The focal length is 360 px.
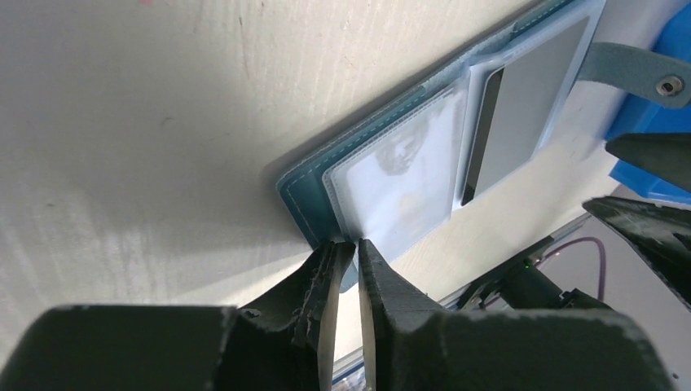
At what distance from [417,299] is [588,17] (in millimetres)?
135

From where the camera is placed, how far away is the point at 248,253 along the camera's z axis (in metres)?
0.124

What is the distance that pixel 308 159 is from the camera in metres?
0.106

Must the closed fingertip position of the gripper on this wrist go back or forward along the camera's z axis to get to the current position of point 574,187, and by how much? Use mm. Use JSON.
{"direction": "forward", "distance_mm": 240}

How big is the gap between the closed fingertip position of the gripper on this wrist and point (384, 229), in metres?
0.017

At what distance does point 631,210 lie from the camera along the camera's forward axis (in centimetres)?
16.1

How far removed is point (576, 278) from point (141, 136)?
82.3 centimetres

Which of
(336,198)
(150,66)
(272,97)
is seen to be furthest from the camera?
(336,198)

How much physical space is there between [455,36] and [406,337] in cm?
10.2

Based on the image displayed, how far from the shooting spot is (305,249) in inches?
5.57

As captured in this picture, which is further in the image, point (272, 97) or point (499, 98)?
point (499, 98)

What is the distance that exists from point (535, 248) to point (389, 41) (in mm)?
476

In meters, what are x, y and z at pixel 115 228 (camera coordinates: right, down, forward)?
(-0.058, 0.007, 0.087)

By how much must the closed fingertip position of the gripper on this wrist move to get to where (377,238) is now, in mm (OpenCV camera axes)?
(13, -2, 2)

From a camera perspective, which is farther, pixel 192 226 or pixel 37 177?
pixel 192 226

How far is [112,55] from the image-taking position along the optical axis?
6.4cm

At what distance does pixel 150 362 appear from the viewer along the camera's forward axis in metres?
0.031

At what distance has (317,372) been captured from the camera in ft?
0.222

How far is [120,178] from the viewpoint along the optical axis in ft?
0.261

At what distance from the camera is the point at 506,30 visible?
0.397 feet

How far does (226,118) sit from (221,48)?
1.7cm

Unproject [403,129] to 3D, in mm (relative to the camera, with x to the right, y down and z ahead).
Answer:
(17, -22, 113)

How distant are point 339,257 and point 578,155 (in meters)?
0.280

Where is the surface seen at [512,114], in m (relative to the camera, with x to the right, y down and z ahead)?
(0.069, -0.036, 0.150)

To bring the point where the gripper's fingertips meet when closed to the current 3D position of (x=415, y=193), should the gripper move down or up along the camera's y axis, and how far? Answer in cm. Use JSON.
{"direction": "up", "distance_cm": 2.1}

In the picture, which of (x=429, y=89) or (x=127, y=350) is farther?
(x=429, y=89)

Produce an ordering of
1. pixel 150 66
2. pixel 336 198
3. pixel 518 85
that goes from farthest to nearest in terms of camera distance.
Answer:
pixel 518 85 > pixel 336 198 > pixel 150 66
